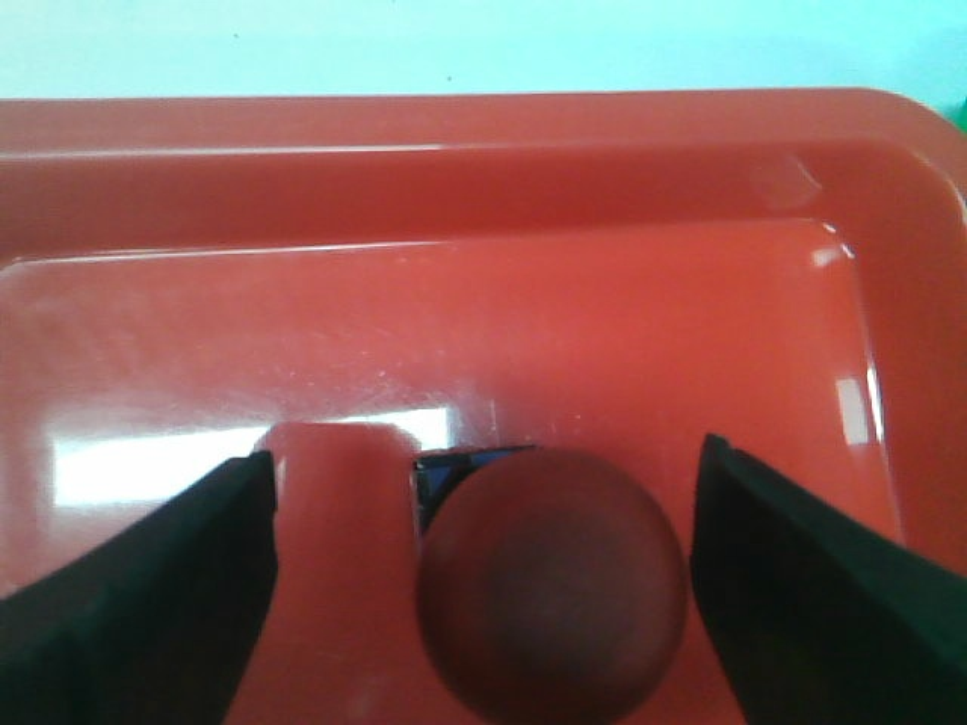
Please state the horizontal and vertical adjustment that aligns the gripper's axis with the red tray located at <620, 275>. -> Right 0.03 m / up 0.02 m.
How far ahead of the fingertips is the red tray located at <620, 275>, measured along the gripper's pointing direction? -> Approx. 0.07 m.
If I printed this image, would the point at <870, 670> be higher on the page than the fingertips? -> No.
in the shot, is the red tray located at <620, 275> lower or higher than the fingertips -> Higher.
